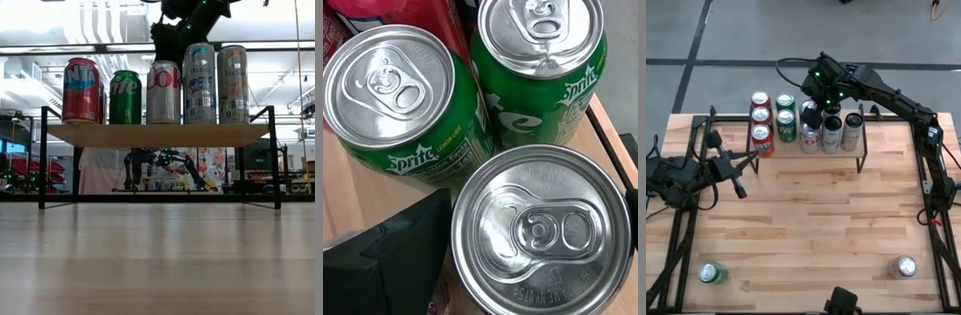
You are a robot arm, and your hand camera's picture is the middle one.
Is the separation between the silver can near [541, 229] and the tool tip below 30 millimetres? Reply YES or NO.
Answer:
YES
